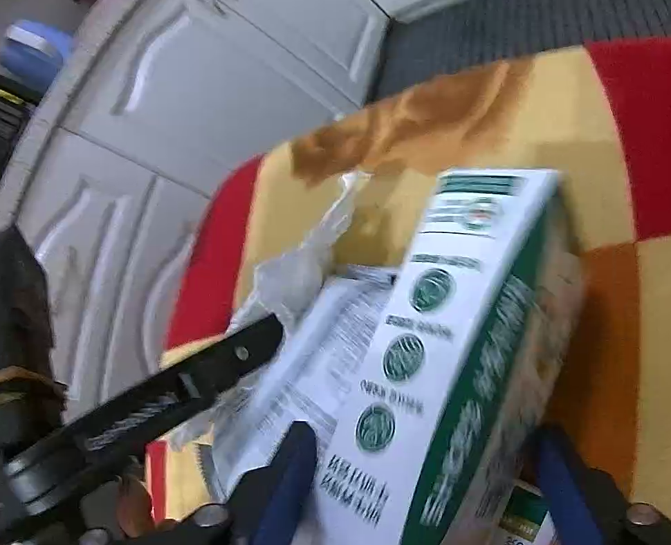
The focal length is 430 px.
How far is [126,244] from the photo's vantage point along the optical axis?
2.185 feet

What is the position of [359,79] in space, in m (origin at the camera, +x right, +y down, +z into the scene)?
(0.048, -0.561, 1.150)

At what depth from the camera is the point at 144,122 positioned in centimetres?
69.8

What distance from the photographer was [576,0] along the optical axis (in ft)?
2.681

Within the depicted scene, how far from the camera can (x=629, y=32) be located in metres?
0.685

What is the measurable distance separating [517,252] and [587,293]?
0.190ft

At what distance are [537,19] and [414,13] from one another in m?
0.475

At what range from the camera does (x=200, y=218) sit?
2.543 ft

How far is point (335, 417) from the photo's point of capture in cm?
13.6

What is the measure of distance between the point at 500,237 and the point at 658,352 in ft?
0.233

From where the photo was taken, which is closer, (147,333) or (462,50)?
(147,333)

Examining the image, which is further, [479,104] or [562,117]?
[479,104]

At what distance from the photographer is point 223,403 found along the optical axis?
0.564 feet

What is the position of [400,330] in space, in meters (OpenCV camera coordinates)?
(0.016, 0.015, 0.106)

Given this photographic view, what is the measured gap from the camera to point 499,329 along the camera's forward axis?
0.094 metres

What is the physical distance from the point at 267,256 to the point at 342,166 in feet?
0.262

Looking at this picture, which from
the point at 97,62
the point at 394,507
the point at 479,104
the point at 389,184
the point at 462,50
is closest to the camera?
the point at 394,507

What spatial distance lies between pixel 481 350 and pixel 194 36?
36.36 inches

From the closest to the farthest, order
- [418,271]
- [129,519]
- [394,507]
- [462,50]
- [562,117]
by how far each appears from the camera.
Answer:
[394,507] < [418,271] < [129,519] < [562,117] < [462,50]

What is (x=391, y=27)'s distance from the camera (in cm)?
130.4

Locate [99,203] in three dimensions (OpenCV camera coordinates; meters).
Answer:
(-0.400, -0.123, 0.635)

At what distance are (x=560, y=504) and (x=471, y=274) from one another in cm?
6.1

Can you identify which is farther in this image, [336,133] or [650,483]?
[336,133]
